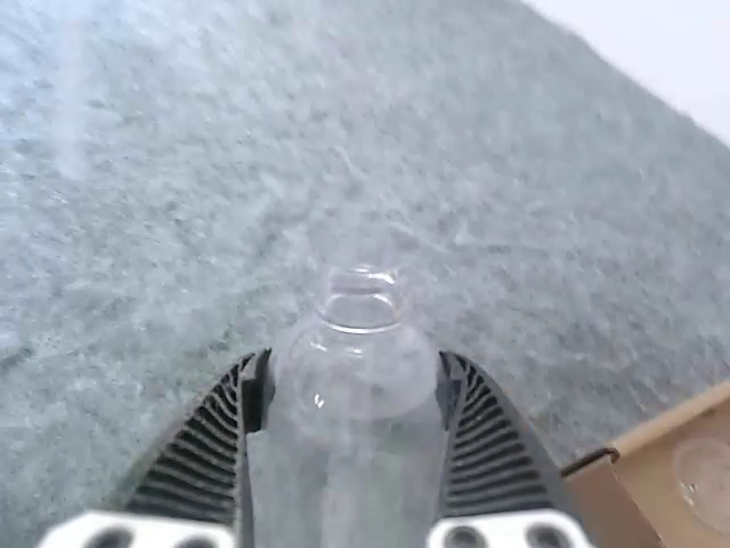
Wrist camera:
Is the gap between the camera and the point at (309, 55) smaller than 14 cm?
Nope
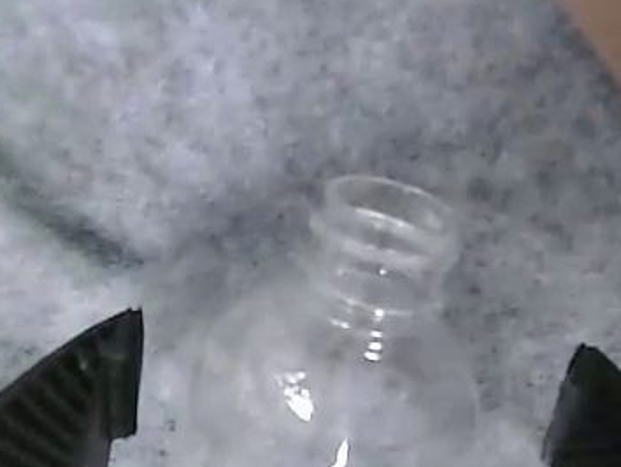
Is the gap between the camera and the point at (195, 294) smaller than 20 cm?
Yep
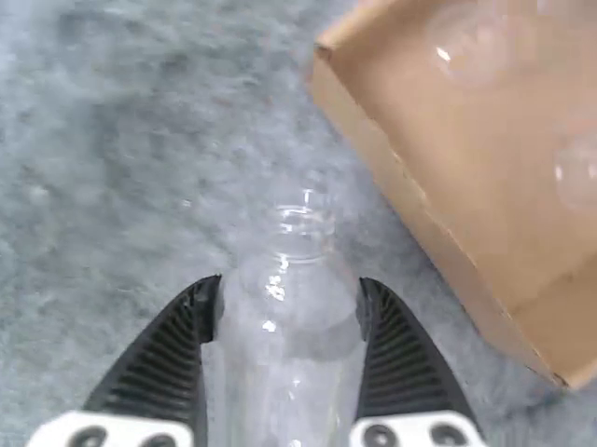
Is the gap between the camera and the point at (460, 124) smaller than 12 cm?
Nope
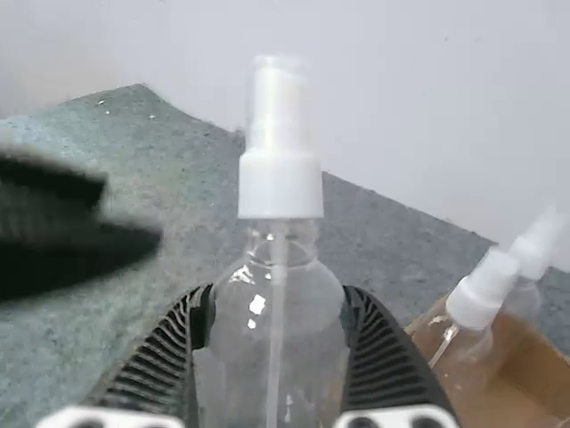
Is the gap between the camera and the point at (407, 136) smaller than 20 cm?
Nope
